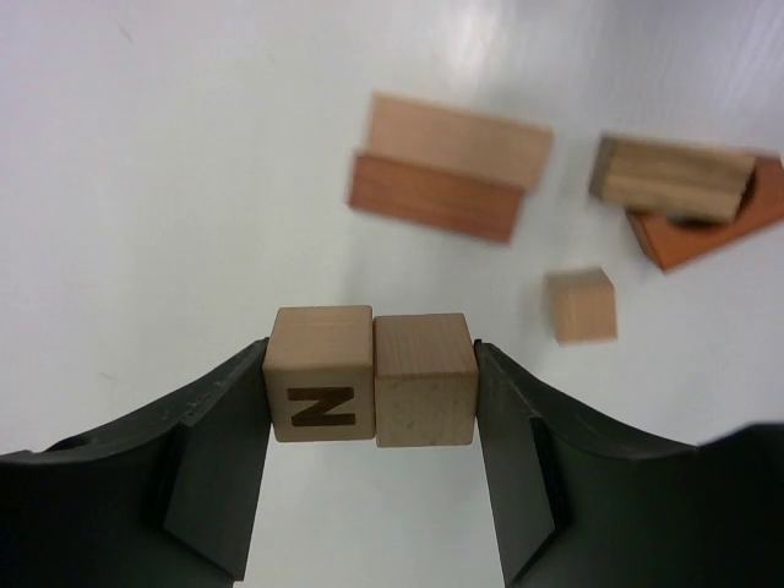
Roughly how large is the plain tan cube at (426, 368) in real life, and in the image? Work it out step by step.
Real span ≈ 3.9 cm
Opposite edges: (425, 315), (428, 445)
Span in pixels = sqrt((428 - 425)^2 + (445 - 315)^2) = 130 px
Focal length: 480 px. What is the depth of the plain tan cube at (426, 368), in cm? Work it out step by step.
Depth = focal length * real span / span in pixels = 480 * 3.9 / 130 = 14.4 cm
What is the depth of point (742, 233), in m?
0.214
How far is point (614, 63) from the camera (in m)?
0.224
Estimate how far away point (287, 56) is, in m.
0.247
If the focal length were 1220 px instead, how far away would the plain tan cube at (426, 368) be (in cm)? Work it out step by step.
Depth = focal length * real span / span in pixels = 1220 * 3.9 / 130 = 36.6 cm
